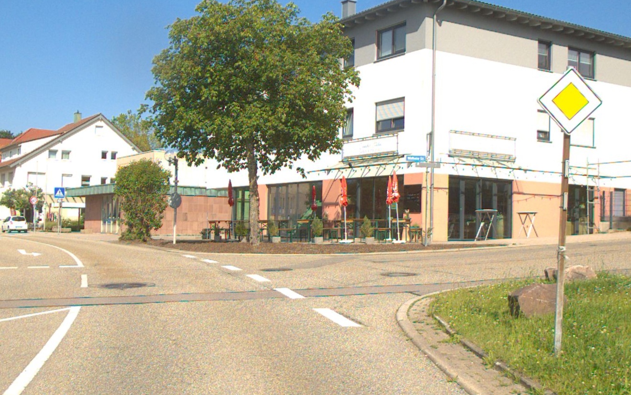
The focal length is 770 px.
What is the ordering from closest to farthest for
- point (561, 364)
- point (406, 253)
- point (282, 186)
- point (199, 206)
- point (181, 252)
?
point (561, 364)
point (406, 253)
point (181, 252)
point (282, 186)
point (199, 206)

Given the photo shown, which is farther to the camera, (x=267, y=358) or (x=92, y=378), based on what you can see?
(x=267, y=358)

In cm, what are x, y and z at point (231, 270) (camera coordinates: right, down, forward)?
(-207, 172, 1901)

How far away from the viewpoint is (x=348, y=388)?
6.62m

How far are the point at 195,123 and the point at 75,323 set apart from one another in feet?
51.2

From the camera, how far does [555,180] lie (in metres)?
33.5

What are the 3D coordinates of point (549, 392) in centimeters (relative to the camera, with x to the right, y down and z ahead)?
(188, 149, 632)

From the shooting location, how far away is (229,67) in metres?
25.5

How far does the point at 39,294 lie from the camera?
13.8 meters

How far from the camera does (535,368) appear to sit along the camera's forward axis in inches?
264

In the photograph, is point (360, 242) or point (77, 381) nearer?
point (77, 381)

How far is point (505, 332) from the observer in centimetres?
826

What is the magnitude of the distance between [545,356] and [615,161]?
31167 mm

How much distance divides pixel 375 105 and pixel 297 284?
17.5m

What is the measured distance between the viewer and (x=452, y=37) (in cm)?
3026

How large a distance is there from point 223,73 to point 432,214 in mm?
9498

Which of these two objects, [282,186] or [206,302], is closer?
[206,302]

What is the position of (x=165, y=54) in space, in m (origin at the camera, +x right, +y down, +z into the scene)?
(-5.01, -4.55, 25.62)

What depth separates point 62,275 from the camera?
17.9 meters

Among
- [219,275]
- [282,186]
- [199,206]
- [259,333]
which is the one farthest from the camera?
[199,206]

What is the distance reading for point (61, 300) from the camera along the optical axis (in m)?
13.1

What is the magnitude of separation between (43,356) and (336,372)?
3.11m

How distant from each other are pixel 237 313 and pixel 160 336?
7.57 ft
